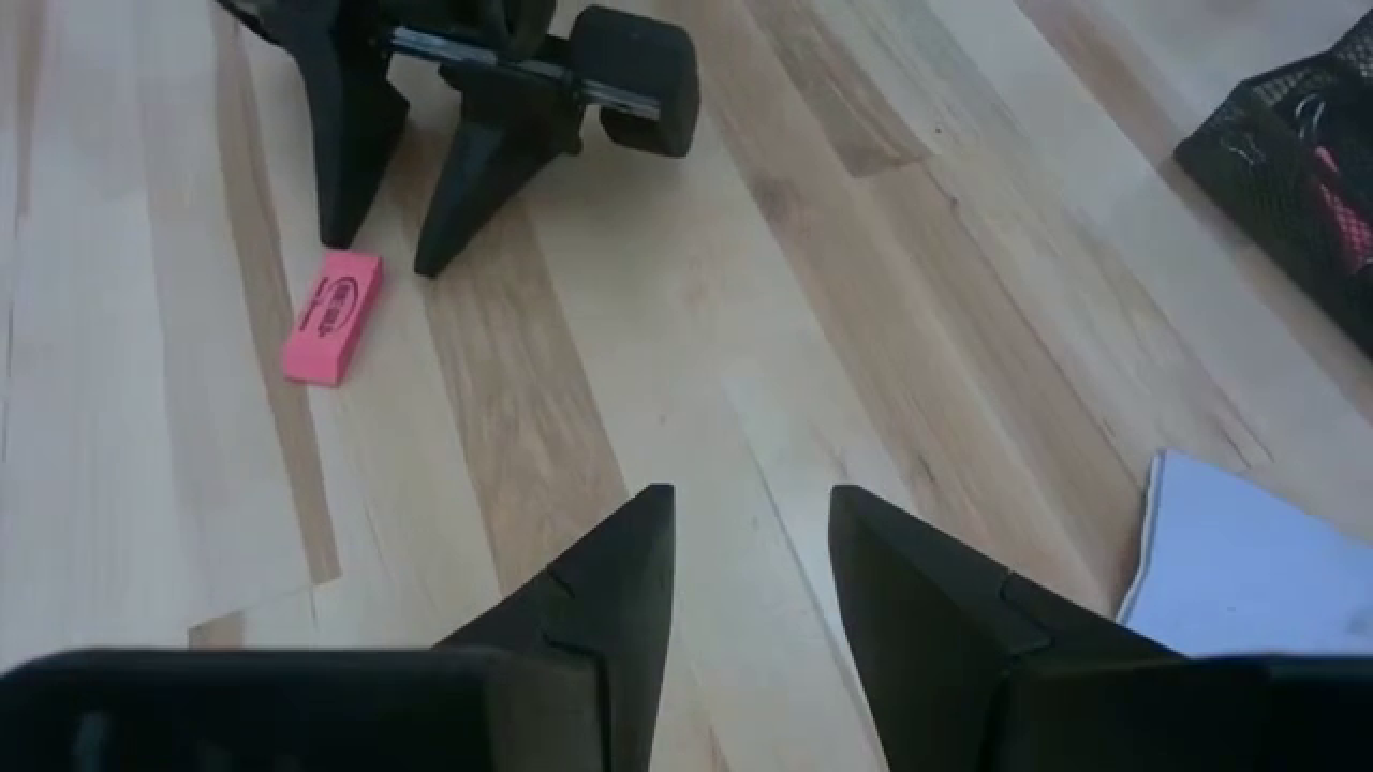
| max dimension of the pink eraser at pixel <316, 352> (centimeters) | 4.9 |
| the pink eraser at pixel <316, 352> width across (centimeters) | 2.0 |
